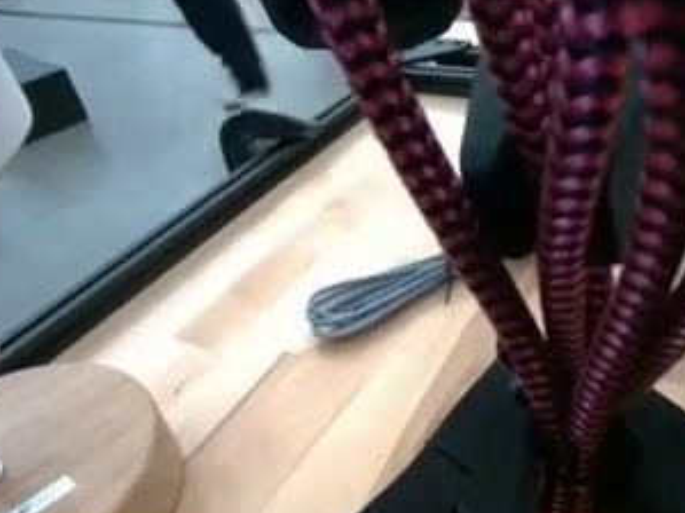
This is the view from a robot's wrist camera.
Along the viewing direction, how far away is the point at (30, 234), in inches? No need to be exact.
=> 106 in
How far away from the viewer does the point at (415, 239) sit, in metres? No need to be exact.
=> 0.48 m
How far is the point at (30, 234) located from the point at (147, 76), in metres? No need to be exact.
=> 1.31 m
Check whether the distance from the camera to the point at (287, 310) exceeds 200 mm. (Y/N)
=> Y
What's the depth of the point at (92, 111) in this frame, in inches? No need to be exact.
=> 138 in
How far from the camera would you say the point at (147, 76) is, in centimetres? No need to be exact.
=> 374 cm
